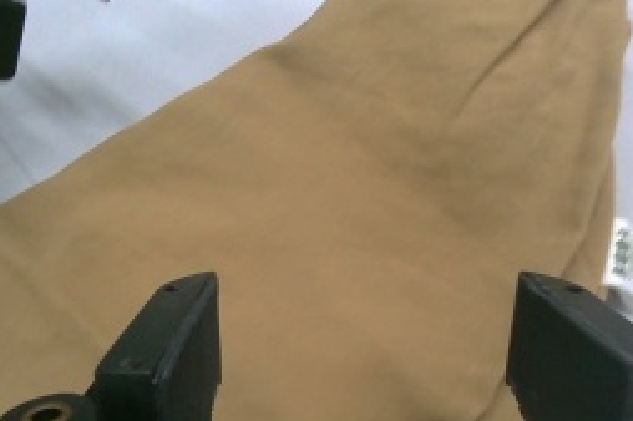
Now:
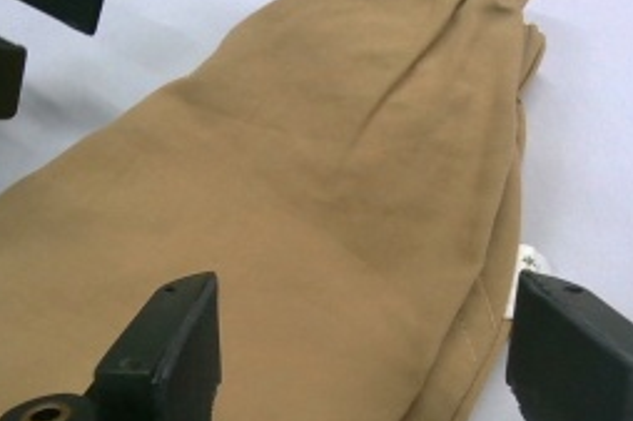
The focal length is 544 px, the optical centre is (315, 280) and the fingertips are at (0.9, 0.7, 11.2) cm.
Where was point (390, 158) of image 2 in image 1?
[492, 127]
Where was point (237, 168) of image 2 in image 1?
[335, 131]
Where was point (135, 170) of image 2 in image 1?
[232, 128]
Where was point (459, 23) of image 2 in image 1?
[565, 1]
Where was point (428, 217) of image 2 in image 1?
[529, 185]
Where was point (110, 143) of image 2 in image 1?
[207, 100]
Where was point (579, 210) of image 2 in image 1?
out of view
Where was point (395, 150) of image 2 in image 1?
[498, 120]
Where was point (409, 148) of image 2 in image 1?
[513, 118]
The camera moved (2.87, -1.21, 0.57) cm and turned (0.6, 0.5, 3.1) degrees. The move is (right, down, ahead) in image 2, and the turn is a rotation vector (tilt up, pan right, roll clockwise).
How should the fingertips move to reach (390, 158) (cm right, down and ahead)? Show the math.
Same point in image 1: (492, 127)
Lens distortion: small
Corrected for the turn = (492, 127) rotated by (-0.6, -0.5, -3.1) degrees = (478, 124)
Shift in x = 478 - 390 = 88 px
Pixels from centre = 478 - 315 = 163 px
Depth = (focal length * move right - pixels from centre * move ahead) / shift = (544 * 2.87 - 163 * 0.57) / 88 = (1561.28 - 92.91) / 88 = 1468.37 / 88 = 16.7 cm
Right of the camera = (x - centre x) * depth / focal length = (390 - 315) * 16.7 / 544 = 2.3 cm
Down from the camera = (y - centre y) * depth / focal length = (158 - 280) * 16.7 / 544 = -3.7 cm
From the fingertips = (right, down, depth) - fingertips = (2.3, -3.7, 16.7) - (0.9, 0.7, 11.2) = (1.4, -4.4, 5.5) cm
Between the fingers? no
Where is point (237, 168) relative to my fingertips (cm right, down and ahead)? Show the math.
Same point in image 1: (335, 131)
Lens distortion: small
Corrected for the turn = (335, 131) rotated by (-0.6, -0.5, -3.1) degrees = (322, 136)
Shift in x = 322 - 237 = 85 px
Pixels from centre = 322 - 315 = 7 px
Depth = (focal length * move right - pixels from centre * move ahead) / shift = (544 * 2.87 - 7 * 0.57) / 85 = (1561.28 - 3.99) / 85 = 1557.29 / 85 = 18.3 cm
Right of the camera = (x - centre x) * depth / focal length = (237 - 315) * 18.3 / 544 = -2.6 cm
Down from the camera = (y - centre y) * depth / focal length = (168 - 280) * 18.3 / 544 = -3.8 cm
From the fingertips = (right, down, depth) - fingertips = (-2.6, -3.8, 18.3) - (0.9, 0.7, 11.2) = (-3.5, -4.5, 7.1) cm
Between the fingers? no
